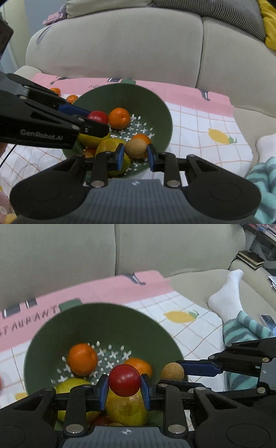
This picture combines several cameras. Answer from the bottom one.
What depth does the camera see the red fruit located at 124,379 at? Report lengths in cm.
Approximately 13.6 cm.
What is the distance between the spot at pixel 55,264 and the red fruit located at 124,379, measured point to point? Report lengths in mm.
Approximately 324 mm.
